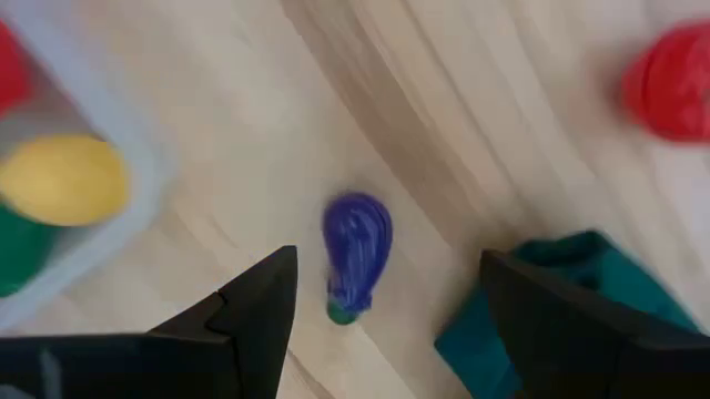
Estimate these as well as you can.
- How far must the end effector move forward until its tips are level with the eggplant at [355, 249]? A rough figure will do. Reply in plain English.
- The axial distance from the jaws to the eggplant at [355, 249] is 6 cm.
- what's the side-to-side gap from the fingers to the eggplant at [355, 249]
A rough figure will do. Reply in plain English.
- I need to move sideways to line up with the eggplant at [355, 249], and the move is 1 cm left.
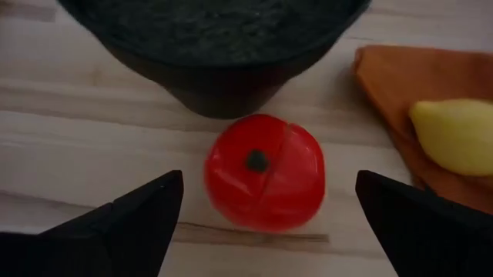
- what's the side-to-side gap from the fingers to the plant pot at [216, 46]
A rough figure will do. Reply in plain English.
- I need to move sideways to line up with the plant pot at [216, 46], and the move is 2 cm left.
